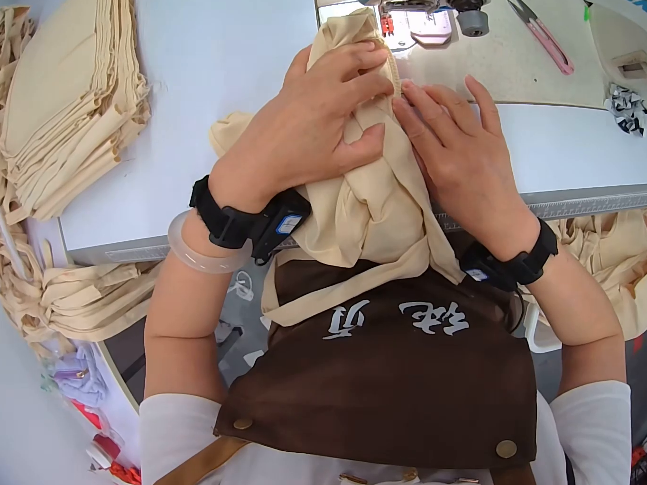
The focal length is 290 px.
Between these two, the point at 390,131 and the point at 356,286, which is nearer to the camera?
the point at 390,131

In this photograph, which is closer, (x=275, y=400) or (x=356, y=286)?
(x=275, y=400)

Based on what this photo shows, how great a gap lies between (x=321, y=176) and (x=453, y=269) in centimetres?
17.0

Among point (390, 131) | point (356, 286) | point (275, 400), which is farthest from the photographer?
point (356, 286)

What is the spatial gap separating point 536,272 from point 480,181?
0.103 m

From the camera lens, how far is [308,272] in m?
0.435

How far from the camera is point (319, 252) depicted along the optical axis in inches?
10.07

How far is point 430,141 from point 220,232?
0.579ft

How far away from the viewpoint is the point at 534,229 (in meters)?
0.204

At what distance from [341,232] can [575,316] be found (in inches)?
9.90

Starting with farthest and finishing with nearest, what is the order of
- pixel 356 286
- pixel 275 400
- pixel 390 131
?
pixel 356 286 → pixel 390 131 → pixel 275 400

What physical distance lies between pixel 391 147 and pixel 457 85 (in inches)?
3.86

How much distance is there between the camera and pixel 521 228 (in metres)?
0.203

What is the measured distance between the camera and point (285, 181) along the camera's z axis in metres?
0.208

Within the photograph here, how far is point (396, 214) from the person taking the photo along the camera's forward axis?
9.21 inches

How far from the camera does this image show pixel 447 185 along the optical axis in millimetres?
203

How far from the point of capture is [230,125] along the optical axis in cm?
23.1

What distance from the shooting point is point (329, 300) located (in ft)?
0.972

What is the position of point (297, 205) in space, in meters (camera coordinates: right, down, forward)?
(-0.022, -0.031, 0.246)

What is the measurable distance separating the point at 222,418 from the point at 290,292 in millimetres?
280

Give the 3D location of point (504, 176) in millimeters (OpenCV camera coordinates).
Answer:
(145, -52, 198)

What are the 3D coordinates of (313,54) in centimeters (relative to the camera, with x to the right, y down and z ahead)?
(-1.1, -15.7, 20.9)
